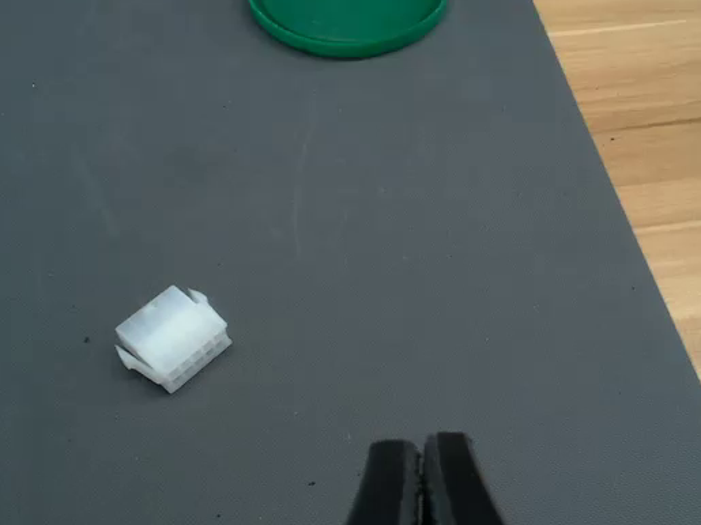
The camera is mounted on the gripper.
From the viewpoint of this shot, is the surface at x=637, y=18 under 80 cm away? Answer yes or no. Yes.
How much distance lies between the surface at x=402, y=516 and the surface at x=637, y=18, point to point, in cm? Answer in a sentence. I'd say 28.8 cm.
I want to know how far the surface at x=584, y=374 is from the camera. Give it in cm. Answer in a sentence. That's 25.1 cm.
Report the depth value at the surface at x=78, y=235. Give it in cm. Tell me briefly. Maybe 28.8 cm.
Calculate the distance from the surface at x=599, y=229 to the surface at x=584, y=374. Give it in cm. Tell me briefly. Around 6.0 cm, point to point.
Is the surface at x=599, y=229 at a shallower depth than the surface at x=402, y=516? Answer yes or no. No.
